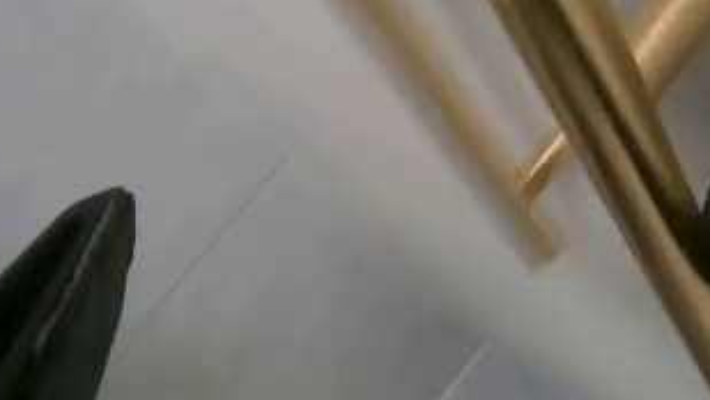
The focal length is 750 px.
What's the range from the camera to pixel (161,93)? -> around 54.7 centimetres
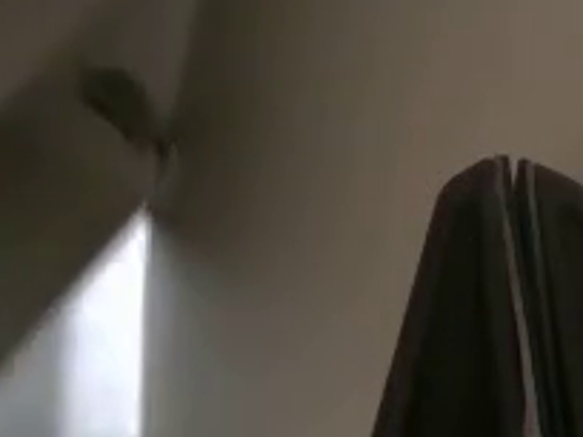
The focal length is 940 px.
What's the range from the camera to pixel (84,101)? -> around 65.8 centimetres
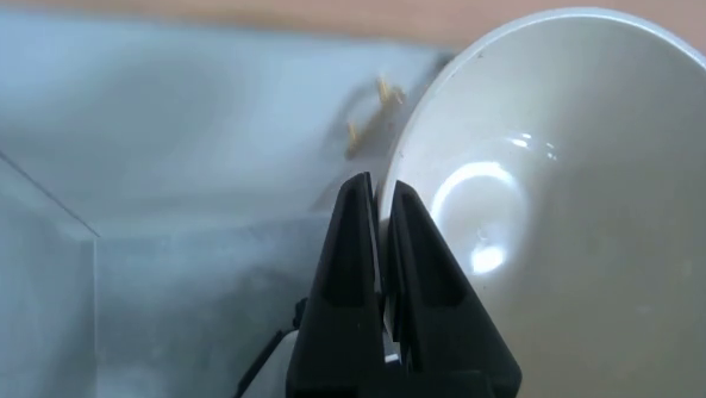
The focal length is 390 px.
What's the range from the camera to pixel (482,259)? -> around 17.8 centimetres
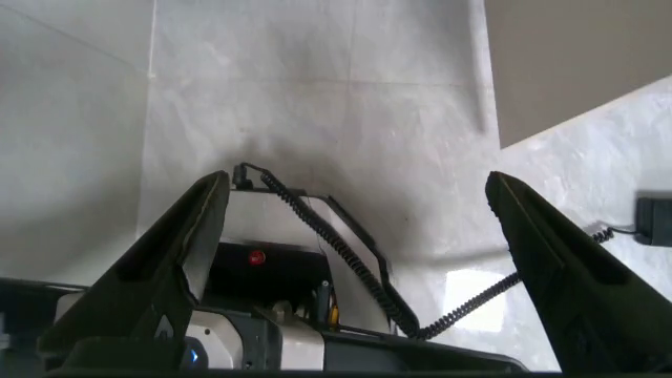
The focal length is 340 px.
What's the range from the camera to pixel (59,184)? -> around 75.4 centimetres
